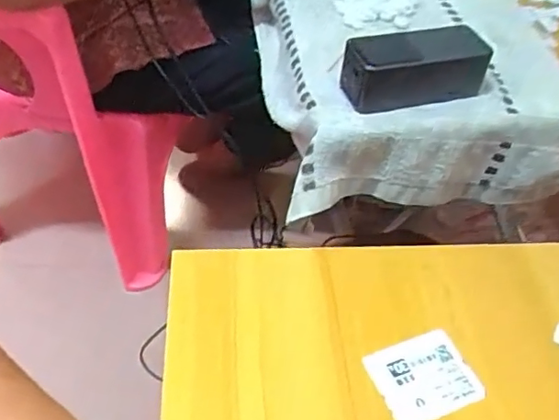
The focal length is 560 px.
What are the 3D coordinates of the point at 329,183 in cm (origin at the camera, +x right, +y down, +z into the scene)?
(4.4, -2.4, 49.5)

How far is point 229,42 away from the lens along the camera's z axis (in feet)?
2.334

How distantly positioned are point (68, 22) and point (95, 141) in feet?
0.680

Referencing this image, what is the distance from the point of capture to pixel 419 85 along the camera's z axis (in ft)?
1.627

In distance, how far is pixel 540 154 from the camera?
51.4cm

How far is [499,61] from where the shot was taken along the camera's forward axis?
0.526 metres

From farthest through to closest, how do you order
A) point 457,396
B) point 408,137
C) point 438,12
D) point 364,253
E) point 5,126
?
point 5,126, point 438,12, point 408,137, point 364,253, point 457,396

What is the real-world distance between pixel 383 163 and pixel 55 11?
0.404 meters

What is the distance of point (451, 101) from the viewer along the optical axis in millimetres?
507

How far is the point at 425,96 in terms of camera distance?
0.503 m

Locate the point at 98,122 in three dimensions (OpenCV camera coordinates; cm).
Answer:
(-25.5, -12.3, 78.6)

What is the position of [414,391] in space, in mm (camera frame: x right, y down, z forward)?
(79, 106, 325)

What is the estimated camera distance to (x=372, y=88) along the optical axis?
0.495 meters

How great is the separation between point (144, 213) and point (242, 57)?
0.355 m

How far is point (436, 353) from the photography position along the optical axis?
0.340 metres

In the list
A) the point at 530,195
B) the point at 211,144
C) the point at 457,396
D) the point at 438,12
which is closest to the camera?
the point at 457,396

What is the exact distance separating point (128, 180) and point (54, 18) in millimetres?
298

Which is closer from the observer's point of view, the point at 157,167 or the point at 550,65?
the point at 550,65

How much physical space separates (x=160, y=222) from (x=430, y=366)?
67.6cm

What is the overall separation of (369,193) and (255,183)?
63.3 cm

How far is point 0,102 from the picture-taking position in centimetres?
80.6

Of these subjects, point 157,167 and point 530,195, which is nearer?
point 530,195

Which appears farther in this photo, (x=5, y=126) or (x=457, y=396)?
(x=5, y=126)
